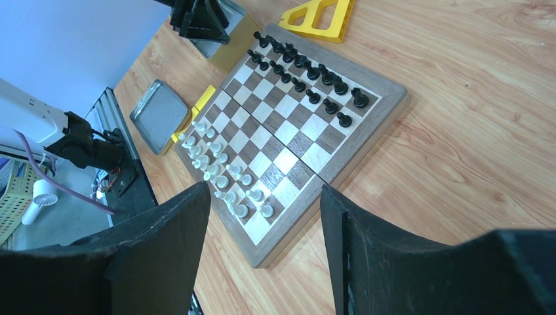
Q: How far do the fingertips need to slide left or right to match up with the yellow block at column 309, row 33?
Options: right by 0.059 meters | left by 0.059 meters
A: right by 0.059 meters
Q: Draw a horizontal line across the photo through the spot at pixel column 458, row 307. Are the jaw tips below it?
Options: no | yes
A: no
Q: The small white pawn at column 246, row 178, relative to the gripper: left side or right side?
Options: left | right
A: left
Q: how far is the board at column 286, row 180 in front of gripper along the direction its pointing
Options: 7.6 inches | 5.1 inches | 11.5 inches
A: 5.1 inches
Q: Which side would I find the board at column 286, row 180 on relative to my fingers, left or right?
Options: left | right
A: right
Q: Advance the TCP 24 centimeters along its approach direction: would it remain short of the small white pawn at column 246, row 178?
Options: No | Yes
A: No
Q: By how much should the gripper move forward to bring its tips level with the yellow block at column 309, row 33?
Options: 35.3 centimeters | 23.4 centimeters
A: 35.3 centimeters
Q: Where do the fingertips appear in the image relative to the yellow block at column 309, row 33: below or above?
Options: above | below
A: below
